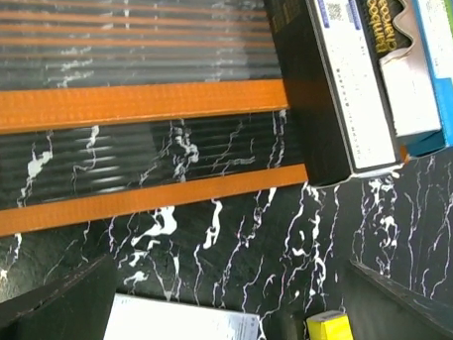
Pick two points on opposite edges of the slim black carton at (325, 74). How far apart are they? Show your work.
Physical span ~ 6.3 cm
Edges: (285, 84), (376, 62)
Span in the image = sqrt((376 - 285)**2 + (84 - 62)**2) = 94 px
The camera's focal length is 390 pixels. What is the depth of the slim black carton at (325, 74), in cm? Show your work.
Distance from the camera = focal length * physical span / span in the image = 390 * 6.3 / 94 = 26.1 cm
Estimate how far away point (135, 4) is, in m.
0.400
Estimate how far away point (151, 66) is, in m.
0.399
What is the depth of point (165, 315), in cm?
33.9
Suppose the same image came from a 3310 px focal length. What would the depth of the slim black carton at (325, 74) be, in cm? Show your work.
Distance from the camera = focal length * physical span / span in the image = 3310 * 6.3 / 94 = 221.8 cm
